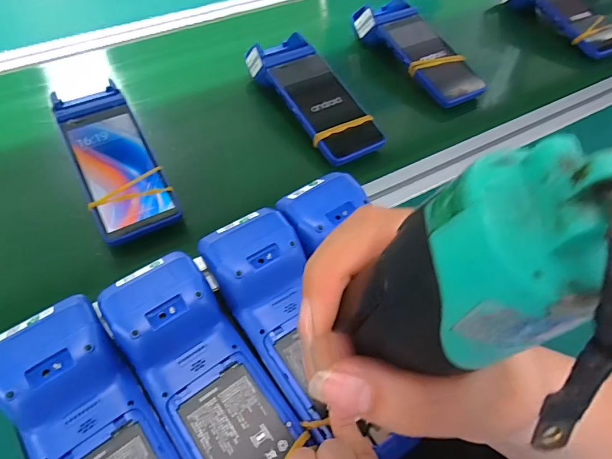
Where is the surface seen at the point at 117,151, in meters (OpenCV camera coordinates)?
(-0.204, -0.085, 0.432)

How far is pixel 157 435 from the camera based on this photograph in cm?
28.6

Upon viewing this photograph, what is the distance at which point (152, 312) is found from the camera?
30.1 cm

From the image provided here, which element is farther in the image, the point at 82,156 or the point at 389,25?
the point at 389,25

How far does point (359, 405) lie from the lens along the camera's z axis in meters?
0.13

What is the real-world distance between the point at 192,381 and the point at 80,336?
0.09 meters

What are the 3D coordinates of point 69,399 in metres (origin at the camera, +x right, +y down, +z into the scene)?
(-0.167, 0.120, 0.280)

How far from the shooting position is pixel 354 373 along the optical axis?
126 mm

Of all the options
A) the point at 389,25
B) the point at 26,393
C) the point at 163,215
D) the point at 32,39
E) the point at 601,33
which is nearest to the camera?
the point at 26,393

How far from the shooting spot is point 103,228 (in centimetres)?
39.4

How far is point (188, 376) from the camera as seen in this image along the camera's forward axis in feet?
1.00

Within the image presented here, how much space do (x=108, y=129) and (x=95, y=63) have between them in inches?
10.78

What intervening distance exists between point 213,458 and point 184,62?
2.105 ft

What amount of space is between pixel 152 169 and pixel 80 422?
25.0cm

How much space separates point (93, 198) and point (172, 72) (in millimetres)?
389

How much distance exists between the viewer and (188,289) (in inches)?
12.79

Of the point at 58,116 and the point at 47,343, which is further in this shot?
the point at 58,116

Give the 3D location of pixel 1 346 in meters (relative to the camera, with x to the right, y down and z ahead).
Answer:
(-0.214, 0.082, 0.275)

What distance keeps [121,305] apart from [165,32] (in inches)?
21.19

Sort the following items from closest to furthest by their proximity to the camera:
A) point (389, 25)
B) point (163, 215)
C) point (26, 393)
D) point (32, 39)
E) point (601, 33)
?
point (26, 393) → point (163, 215) → point (389, 25) → point (601, 33) → point (32, 39)

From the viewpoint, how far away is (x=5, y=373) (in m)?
0.26

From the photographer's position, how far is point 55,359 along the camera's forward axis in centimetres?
27.6

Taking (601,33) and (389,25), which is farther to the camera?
(601,33)
